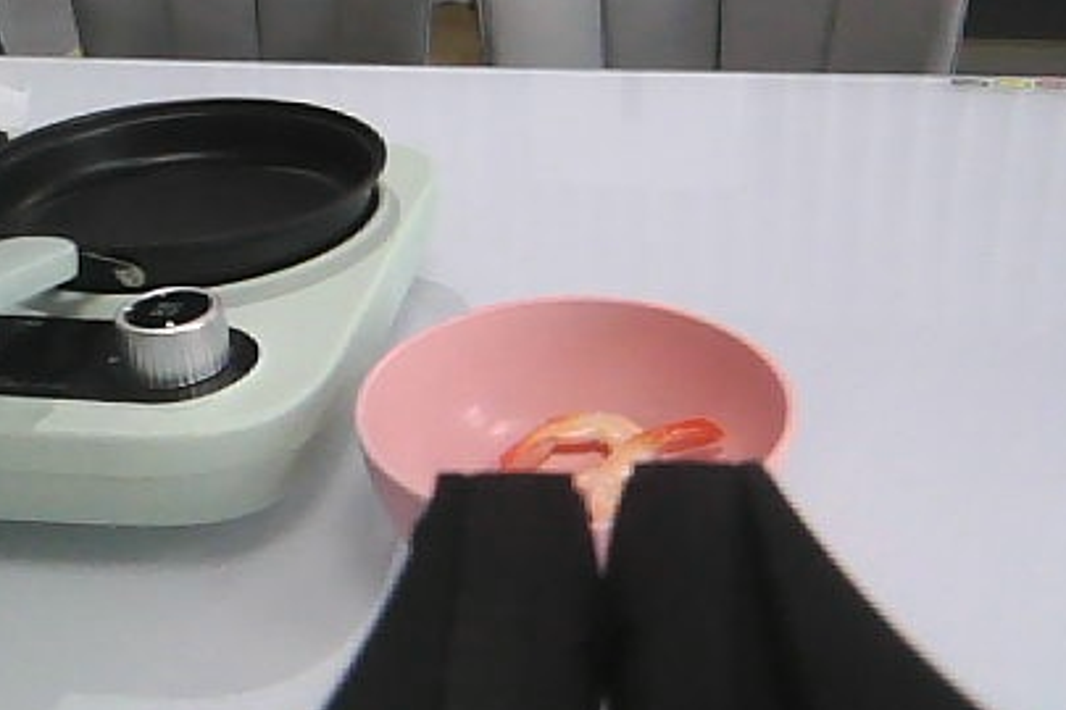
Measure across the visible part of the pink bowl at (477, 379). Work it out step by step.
Actual span ≈ 13.4 cm
Edges: (358, 436), (770, 359)
Span in pixels = √((770 − 358)² + (436 − 359)²) = 419 px
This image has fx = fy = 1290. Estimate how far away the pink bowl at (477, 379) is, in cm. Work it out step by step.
Distance = focal length × actual span ÷ span in pixels = 1290 × 13.4 ÷ 419 = 41.3 cm
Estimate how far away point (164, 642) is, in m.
0.380
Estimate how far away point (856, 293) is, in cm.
59.3
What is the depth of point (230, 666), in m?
0.372
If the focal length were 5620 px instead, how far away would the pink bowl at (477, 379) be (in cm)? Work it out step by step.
Distance = focal length × actual span ÷ span in pixels = 5620 × 13.4 ÷ 419 = 179.7 cm
